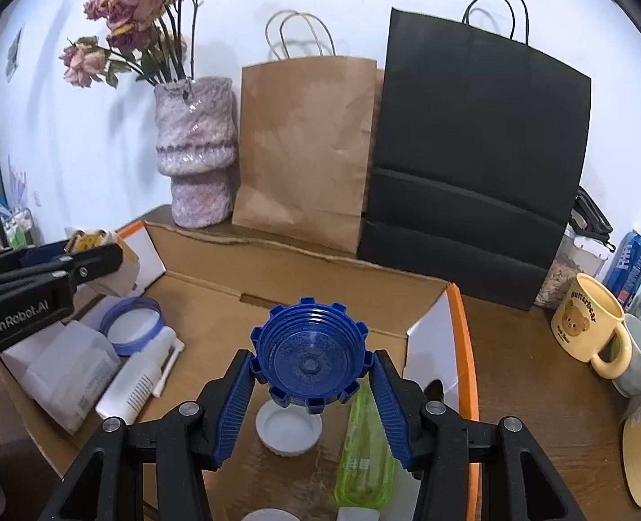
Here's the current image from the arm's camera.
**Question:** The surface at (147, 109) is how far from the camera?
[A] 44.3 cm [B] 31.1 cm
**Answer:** A

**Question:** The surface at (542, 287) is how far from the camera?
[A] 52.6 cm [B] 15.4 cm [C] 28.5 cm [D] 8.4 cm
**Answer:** C

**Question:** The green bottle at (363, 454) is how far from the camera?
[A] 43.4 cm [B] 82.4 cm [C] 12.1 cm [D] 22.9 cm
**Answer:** C

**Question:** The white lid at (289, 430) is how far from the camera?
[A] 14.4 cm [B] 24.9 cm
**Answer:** A

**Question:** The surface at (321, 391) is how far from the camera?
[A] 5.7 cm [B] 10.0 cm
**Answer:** B

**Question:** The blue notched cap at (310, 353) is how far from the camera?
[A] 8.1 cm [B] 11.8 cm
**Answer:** B

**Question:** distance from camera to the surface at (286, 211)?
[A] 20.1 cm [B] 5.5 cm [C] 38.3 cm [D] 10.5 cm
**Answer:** C

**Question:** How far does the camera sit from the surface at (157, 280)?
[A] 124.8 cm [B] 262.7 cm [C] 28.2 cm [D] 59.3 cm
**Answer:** C

